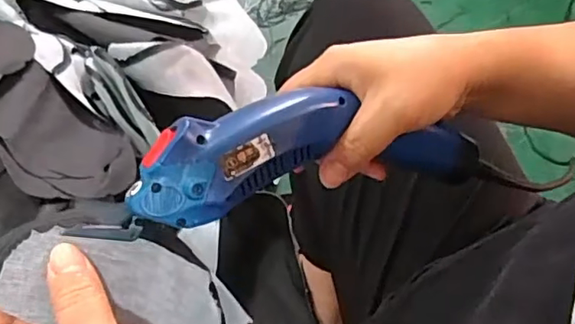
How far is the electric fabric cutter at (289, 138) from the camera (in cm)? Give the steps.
Opposite edges: (126, 206), (476, 146)
Real span across the line of sight ≈ 20.3 cm
Span in pixels = sqrt((476 - 126)^2 + (206 - 146)^2) = 355 px
Focal length ≈ 570 px
Depth = focal length * real span / span in pixels = 570 * 20.3 / 355 = 32.6 cm
